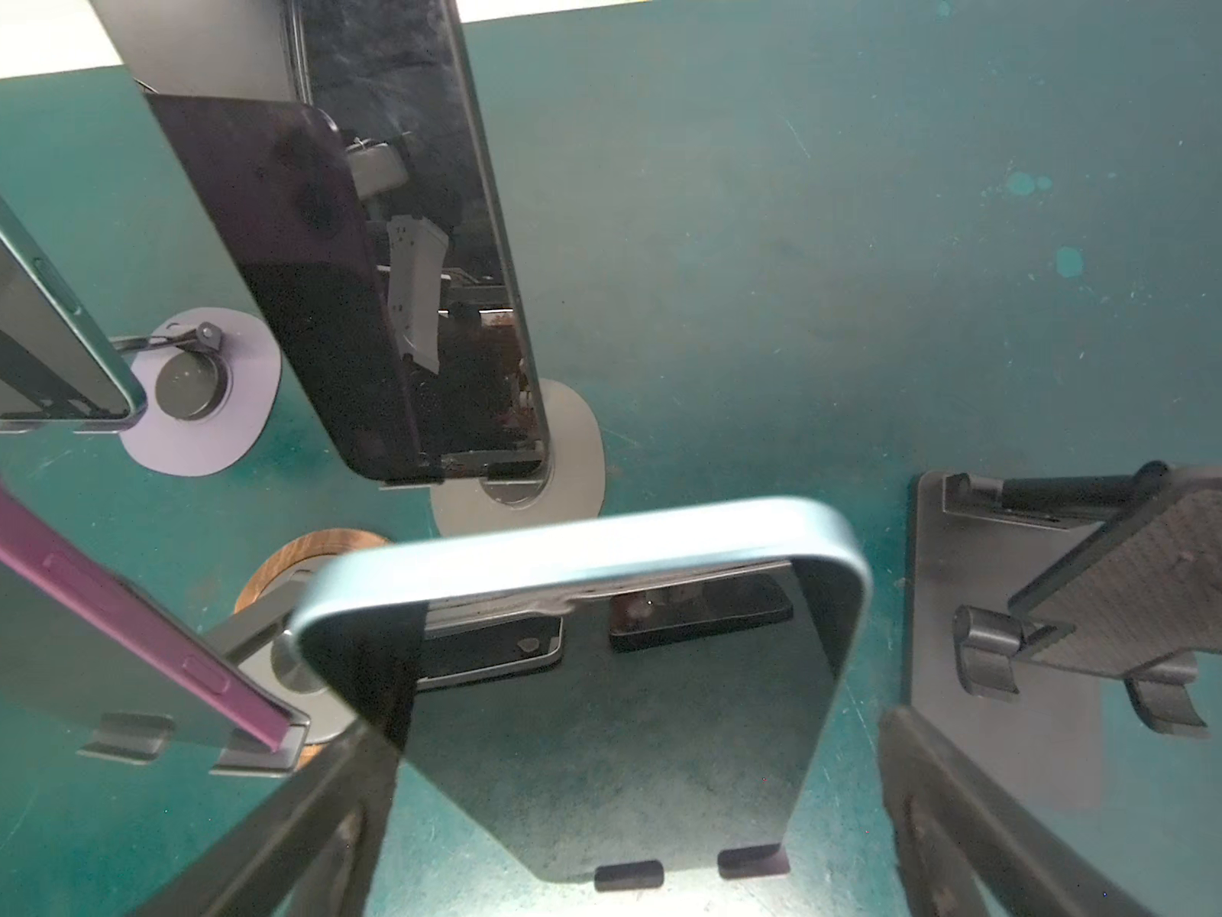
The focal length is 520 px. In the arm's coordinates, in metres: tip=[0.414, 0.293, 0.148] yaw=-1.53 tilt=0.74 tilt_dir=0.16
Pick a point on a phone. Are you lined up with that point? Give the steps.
Phone: pixel (29, 351)
Spot straight below the gripper: (662, 656)
Gap right in the picture ≈ -0.221 m
Gap up in the picture ≈ 0.104 m
Picture right, in the arm's axes = (cos(yaw), sin(yaw)) = (cos(-1.53), sin(-1.53)) = (0.041, -0.999)
Picture up, in the arm's axes = (-sin(yaw), cos(yaw)) = (0.999, 0.041)
Move = gap right * picture right + gap up * picture up = -0.221 * (0.041, -0.999) + 0.104 * (0.999, 0.041) = (0.095, 0.225) m
New position = tip + move = (0.414, 0.293) + (0.095, 0.225) = (0.509, 0.518) m
Distance to move = sqrt(0.095^2 + 0.225^2) = 0.244 m
Lined up (within 0.02 m)? 0.244 >= 0.02, so no
